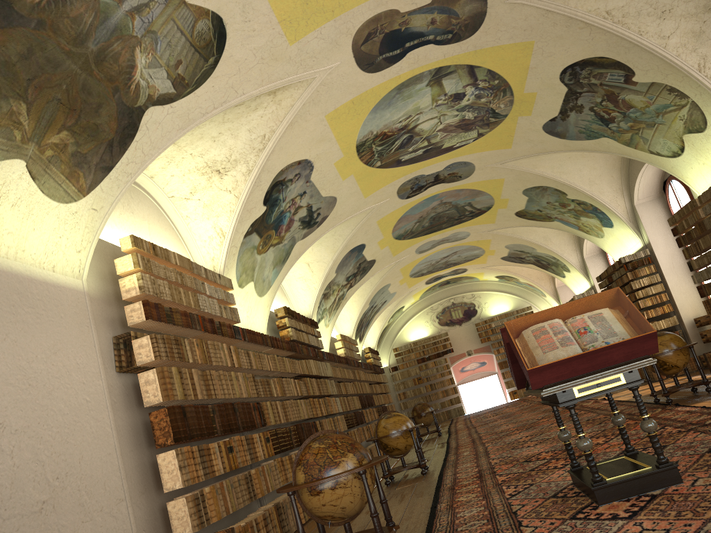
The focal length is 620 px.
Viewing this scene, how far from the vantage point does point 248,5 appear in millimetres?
8345

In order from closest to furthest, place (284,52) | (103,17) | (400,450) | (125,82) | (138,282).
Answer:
(103,17)
(125,82)
(138,282)
(284,52)
(400,450)

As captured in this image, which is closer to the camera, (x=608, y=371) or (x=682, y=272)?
(x=608, y=371)

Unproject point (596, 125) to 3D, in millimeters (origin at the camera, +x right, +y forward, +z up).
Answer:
(5756, 14728, 3675)

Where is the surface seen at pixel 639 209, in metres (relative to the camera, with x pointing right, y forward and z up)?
(8.77, 19.00, 2.13)

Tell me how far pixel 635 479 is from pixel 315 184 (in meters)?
10.1

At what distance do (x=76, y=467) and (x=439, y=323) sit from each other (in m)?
31.4

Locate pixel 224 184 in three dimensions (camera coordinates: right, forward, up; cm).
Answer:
(-254, 1193, 182)

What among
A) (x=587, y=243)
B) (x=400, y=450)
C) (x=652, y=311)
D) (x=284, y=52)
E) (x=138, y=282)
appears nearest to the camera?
(x=138, y=282)

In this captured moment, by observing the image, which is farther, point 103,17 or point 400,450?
point 400,450

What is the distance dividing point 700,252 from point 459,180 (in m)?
7.29

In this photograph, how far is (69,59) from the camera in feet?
22.4

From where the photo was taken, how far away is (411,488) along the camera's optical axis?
444 inches

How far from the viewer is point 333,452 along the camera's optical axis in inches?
255

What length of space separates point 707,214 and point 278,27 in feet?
31.5

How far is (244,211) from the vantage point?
12451 millimetres

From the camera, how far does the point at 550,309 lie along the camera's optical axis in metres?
6.50

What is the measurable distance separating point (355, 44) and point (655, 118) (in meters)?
7.21

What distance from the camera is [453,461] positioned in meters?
13.3

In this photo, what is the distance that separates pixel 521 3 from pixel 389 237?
12153 millimetres

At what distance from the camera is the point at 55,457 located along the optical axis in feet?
21.2

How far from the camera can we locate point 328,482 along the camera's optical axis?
6.32 m

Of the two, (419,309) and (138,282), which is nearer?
(138,282)
